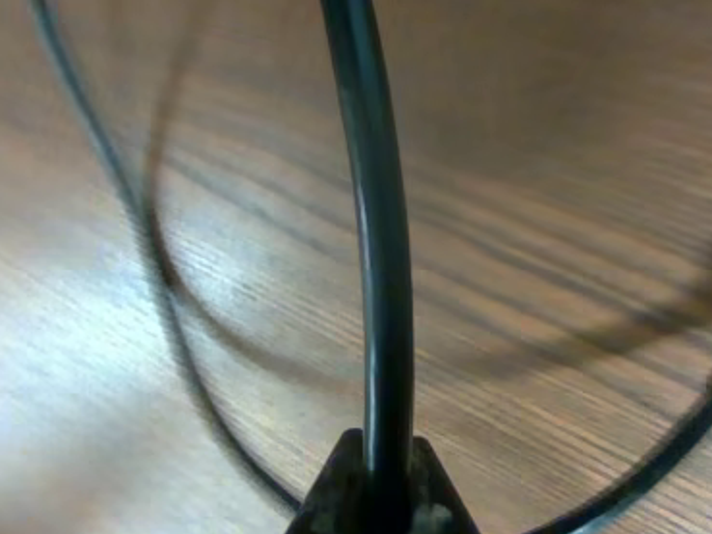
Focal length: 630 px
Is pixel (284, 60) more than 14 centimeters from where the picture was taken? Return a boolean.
true
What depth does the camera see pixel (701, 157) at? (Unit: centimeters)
13.2 centimeters
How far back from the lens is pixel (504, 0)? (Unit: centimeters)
15.1 centimeters
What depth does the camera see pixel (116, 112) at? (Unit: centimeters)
23.9 centimeters
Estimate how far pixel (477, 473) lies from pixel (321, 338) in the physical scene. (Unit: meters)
0.062 meters
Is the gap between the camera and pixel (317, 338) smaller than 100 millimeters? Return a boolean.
false
